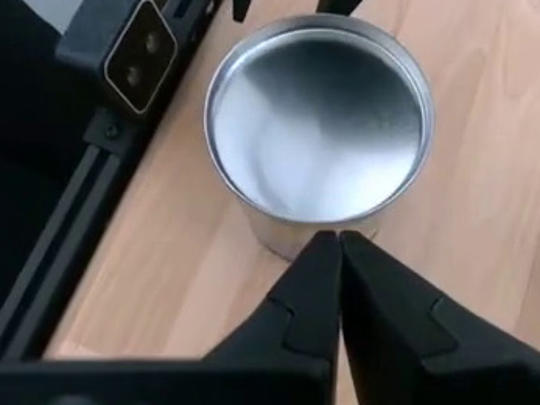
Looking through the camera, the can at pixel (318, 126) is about fifteen centimetres away.
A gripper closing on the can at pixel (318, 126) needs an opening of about seven centimetres.
